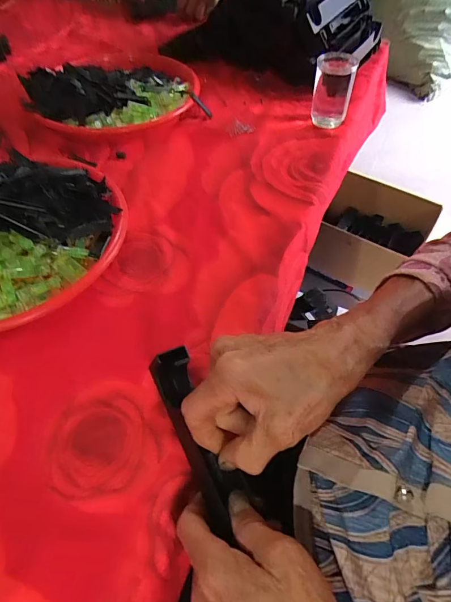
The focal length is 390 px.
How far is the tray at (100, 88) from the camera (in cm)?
57.2
